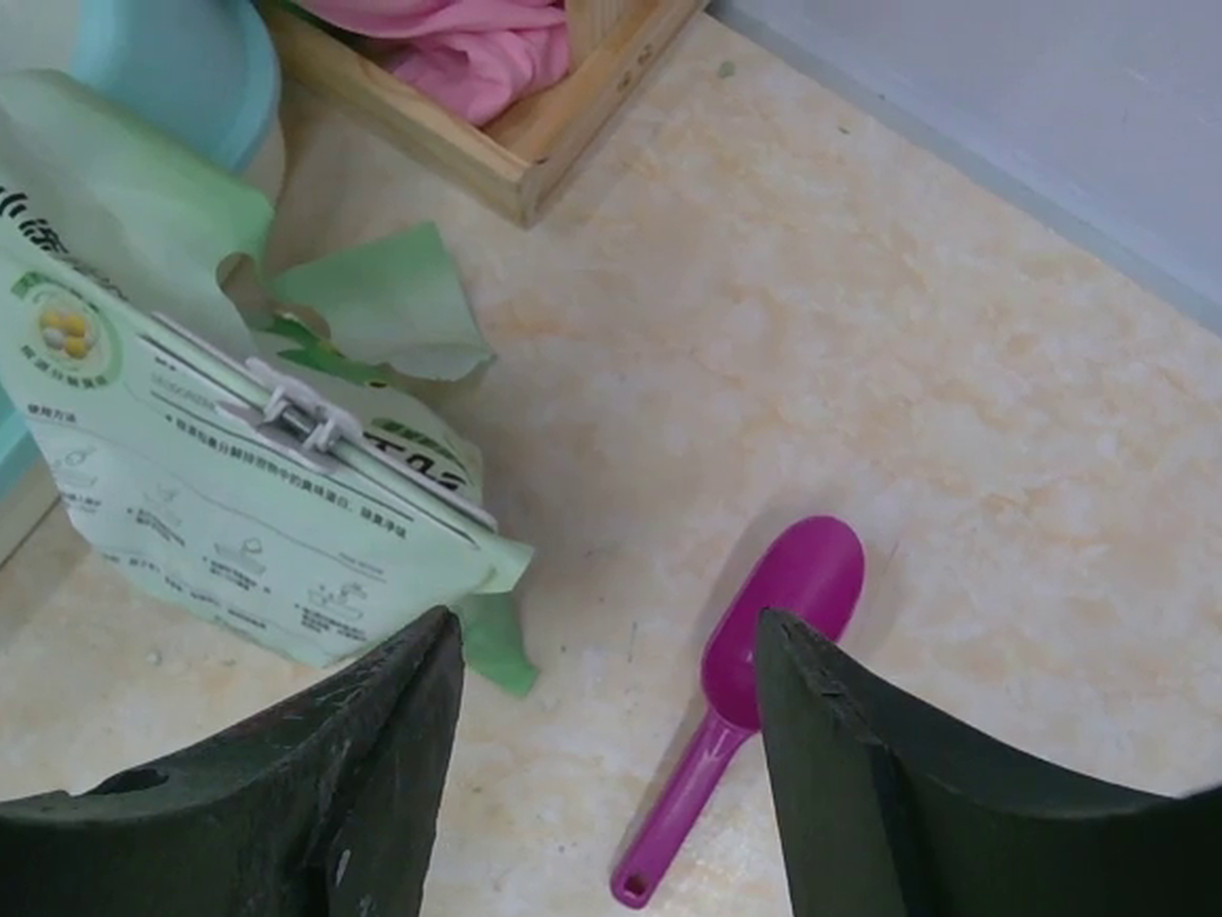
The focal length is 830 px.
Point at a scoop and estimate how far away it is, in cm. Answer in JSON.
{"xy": [807, 574], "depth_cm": 43.3}
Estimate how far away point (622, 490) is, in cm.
49.1
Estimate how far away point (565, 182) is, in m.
0.524
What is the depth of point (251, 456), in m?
0.325
